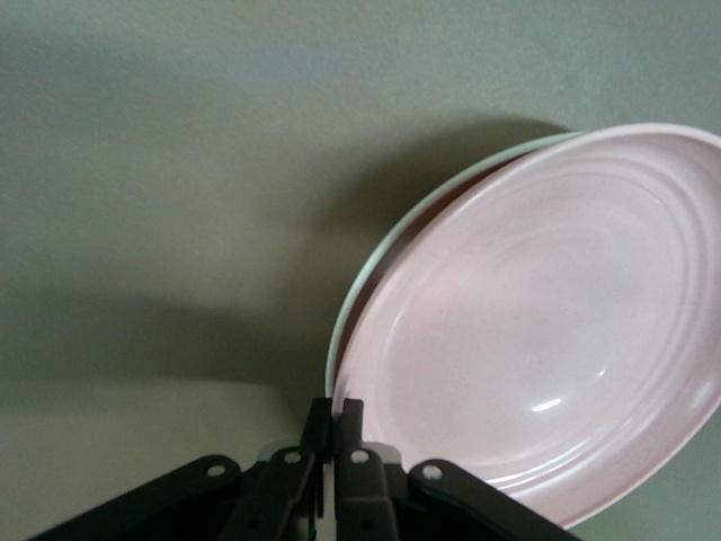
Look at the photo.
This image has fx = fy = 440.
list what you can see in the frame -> Two stacked dishes, a gripper, a plain surface
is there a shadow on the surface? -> Yes, to the left
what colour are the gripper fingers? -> Black
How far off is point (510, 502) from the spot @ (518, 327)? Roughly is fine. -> 3 inches
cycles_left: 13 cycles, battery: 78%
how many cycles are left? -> There are 13 cycles left.
